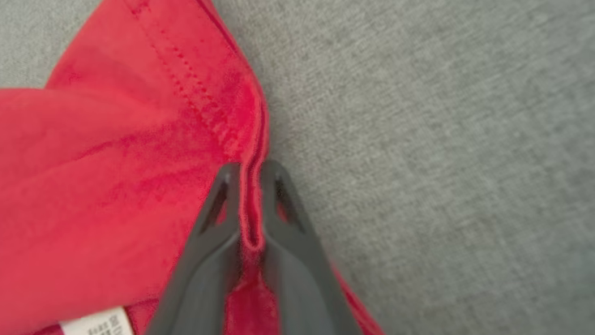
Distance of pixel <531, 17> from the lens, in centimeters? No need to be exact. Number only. 8
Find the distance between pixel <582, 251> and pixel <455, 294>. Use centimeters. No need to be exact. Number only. 2
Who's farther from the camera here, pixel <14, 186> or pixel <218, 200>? pixel <14, 186>
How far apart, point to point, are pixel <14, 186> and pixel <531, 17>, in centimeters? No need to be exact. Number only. 14
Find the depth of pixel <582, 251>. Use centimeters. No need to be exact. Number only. 7
